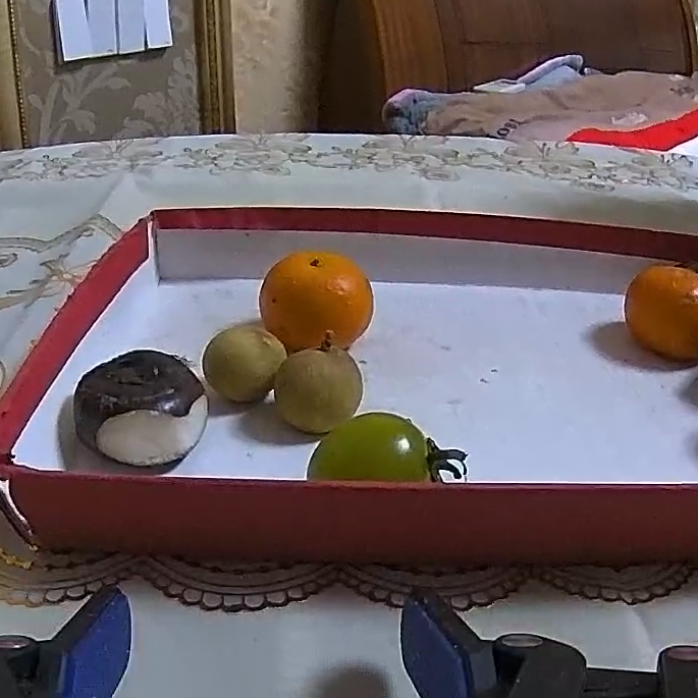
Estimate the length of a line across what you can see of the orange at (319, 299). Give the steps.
Physical size ≈ 4.3 cm
Edges: (259, 306), (372, 294)
Size in the image = √((372 − 259)² + (306 − 294)²) = 114 px
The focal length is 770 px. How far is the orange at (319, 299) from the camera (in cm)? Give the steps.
Depth = focal length × physical size / size in the image = 770 × 4.3 / 114 = 29.0 cm
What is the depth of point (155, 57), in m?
0.948
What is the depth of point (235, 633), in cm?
18.2
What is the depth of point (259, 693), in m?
0.166
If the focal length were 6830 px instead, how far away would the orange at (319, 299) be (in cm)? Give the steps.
Depth = focal length × physical size / size in the image = 6830 × 4.3 / 114 = 257.6 cm
